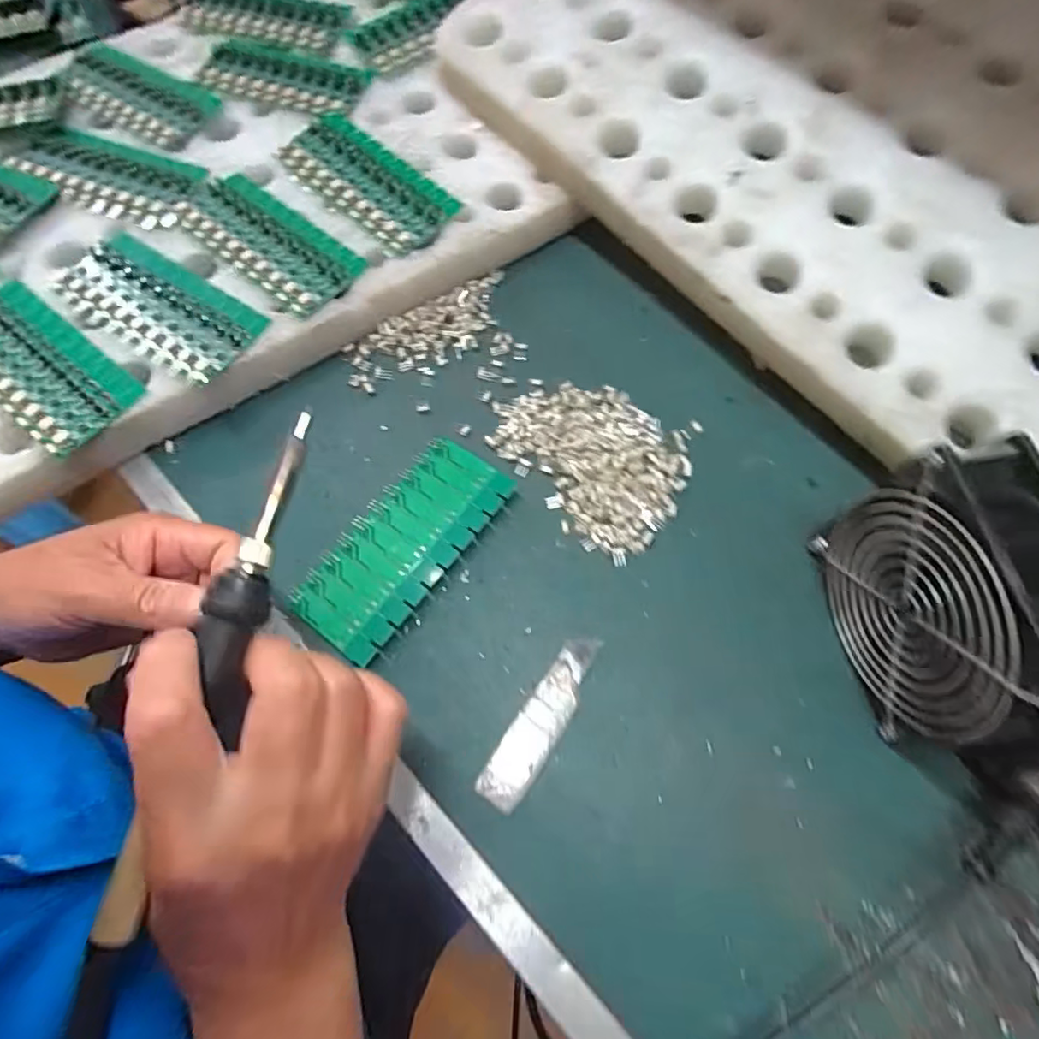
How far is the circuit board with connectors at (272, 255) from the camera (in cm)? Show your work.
Edge pixels: (192, 194), (339, 298)
Actual size ~ 12.3 cm
Apparent size = sqrt((339 - 192)**2 + (298 - 194)**2) = 180 px
Focal length ~ 570 px
Depth = focal length * actual size / apparent size = 570 * 12.3 / 180 = 39.0 cm
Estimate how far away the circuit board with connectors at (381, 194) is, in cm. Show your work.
Edge pixels: (297, 134), (438, 238)
Actual size ~ 12.5 cm
Apparent size = sqrt((438 - 297)**2 + (238 - 134)**2) = 175 px
Depth = focal length * actual size / apparent size = 570 * 12.5 / 175 = 40.7 cm
